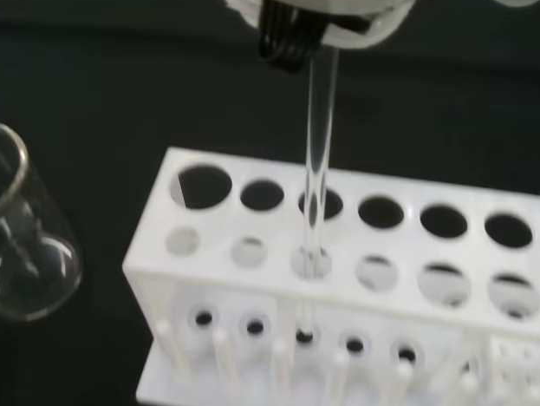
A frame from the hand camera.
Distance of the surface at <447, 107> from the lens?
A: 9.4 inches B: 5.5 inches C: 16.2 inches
C
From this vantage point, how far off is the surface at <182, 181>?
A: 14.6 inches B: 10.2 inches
A
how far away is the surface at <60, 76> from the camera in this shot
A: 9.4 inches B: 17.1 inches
B
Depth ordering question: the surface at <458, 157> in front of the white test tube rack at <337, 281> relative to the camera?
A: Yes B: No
B
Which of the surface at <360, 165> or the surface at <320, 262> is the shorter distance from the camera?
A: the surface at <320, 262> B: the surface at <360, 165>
A
